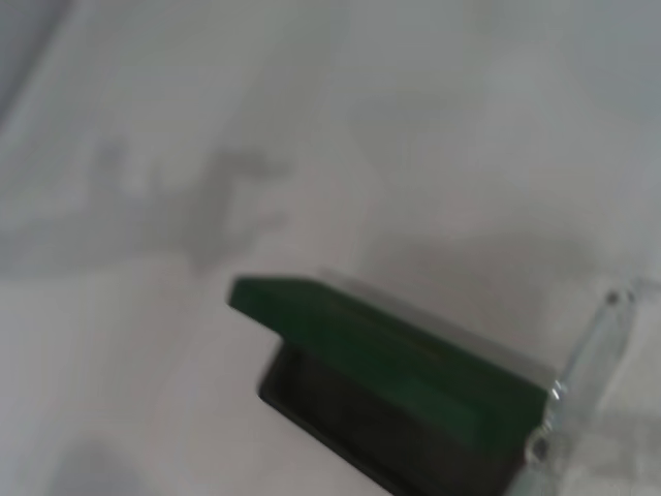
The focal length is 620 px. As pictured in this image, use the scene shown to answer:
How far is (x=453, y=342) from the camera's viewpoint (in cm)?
33.2

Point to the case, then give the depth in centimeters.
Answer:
(392, 358), 27.5 centimeters

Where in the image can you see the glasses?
(591, 358)

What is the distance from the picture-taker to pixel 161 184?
0.52 metres

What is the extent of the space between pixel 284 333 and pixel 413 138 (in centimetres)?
15.7

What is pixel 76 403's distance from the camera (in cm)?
49.0

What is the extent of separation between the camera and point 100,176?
0.58 m

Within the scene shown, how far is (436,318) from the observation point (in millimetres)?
342

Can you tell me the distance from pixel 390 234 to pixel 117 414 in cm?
24.8

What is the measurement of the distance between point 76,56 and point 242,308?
1.595 feet

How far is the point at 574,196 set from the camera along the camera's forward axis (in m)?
0.32

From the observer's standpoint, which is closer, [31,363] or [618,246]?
[618,246]

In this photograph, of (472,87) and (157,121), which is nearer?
(472,87)

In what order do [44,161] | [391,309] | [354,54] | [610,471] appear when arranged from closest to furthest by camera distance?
1. [610,471]
2. [391,309]
3. [354,54]
4. [44,161]

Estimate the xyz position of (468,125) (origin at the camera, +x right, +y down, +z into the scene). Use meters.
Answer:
(0.078, -0.074, 0.373)

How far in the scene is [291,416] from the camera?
36.5 cm

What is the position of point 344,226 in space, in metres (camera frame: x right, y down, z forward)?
(0.004, -0.014, 0.396)

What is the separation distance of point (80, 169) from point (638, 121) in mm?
487

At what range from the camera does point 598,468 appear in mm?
279
